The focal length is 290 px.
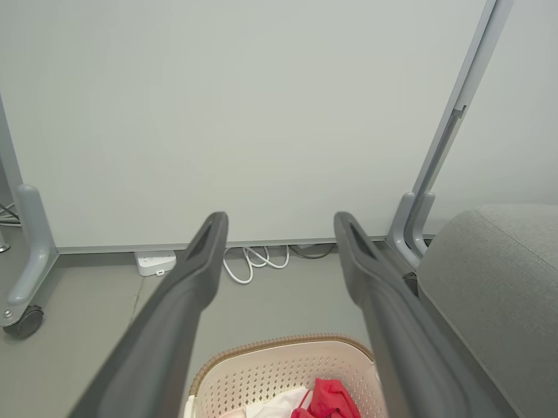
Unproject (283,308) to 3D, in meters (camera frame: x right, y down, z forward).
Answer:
(0.012, 0.247, 0.711)

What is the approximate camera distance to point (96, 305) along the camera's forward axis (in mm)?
650

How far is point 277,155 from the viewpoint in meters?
0.67

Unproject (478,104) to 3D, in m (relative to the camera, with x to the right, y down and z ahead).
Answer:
(0.532, -0.280, 0.716)

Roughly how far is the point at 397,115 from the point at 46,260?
0.89 m

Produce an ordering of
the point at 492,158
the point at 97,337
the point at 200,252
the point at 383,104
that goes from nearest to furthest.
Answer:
1. the point at 200,252
2. the point at 97,337
3. the point at 383,104
4. the point at 492,158

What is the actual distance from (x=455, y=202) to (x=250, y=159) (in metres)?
0.69

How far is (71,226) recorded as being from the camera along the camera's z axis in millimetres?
656

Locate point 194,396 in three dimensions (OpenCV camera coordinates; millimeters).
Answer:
(-107, 239, 365)

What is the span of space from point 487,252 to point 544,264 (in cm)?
9.0

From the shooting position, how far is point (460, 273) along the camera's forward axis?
1.823 feet

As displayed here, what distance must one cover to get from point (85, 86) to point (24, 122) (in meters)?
0.14

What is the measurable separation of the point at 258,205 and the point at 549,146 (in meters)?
0.95

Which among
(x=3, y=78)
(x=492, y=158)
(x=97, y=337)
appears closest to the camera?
(x=3, y=78)

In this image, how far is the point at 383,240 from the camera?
931mm

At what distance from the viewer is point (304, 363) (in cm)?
49.6

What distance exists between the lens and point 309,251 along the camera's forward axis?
2.995ft

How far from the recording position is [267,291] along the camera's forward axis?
29.69 inches

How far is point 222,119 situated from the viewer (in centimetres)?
60.2

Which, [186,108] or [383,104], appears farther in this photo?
[383,104]

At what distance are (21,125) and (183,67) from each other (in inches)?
12.75

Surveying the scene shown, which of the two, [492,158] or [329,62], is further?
[492,158]

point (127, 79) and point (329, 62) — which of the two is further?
point (329, 62)
